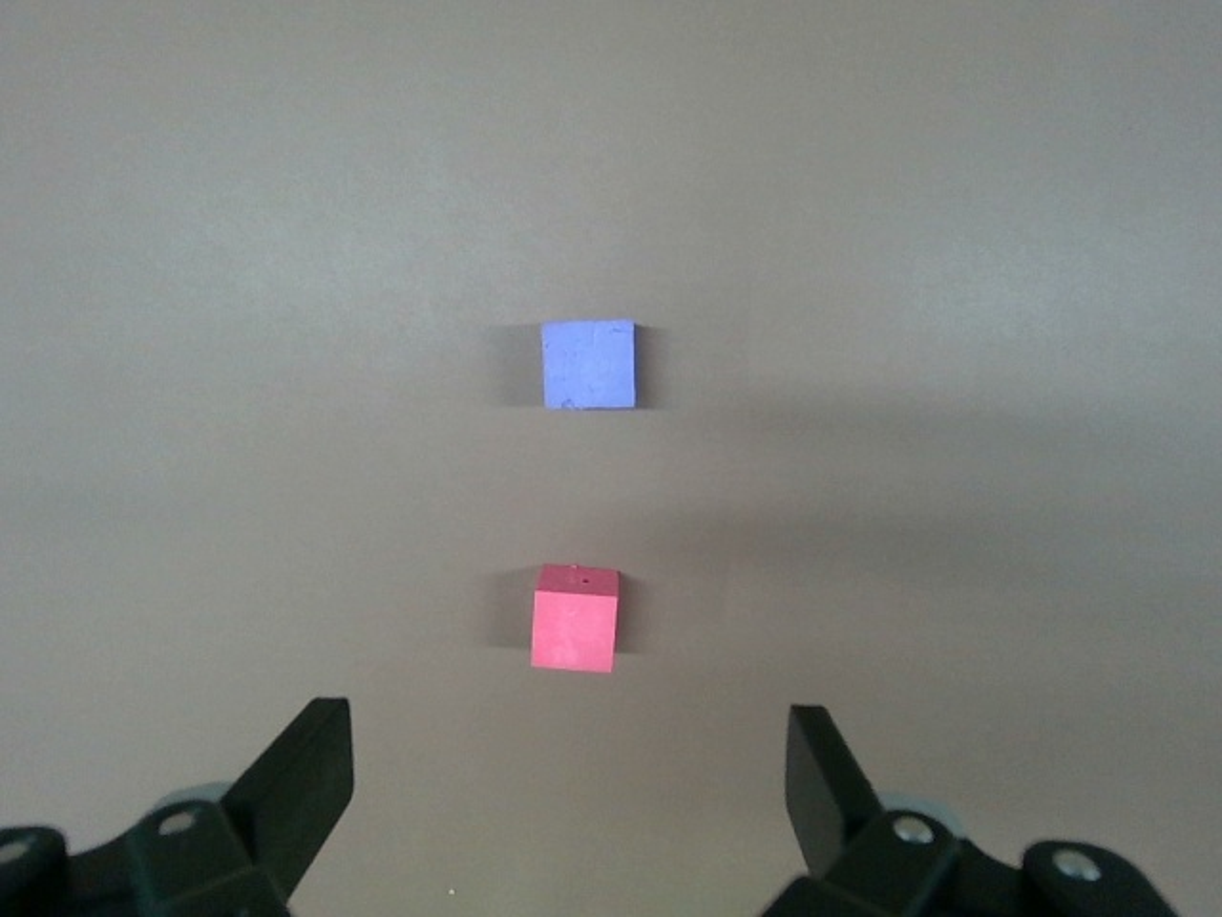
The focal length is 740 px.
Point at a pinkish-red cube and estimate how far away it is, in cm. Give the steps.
Location: (575, 597)
Edge pixels: (571, 670), (578, 567)
Size in pixels = √((578 - 571)² + (670 - 567)²) = 103 px
True size ≈ 7.8 cm
Distance = focal length · true size / size in pixels = 740 · 7.8 / 103 = 56.0 cm
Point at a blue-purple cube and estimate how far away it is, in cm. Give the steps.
Location: (587, 354)
Edge pixels: (545, 363), (634, 363)
Size in pixels = 634 - 545 = 89 px
True size ≈ 6.0 cm
Distance = focal length · true size / size in pixels = 740 · 6.0 / 89 = 49.9 cm
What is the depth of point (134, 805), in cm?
62.1
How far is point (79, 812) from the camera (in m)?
0.622
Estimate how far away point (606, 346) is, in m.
0.497
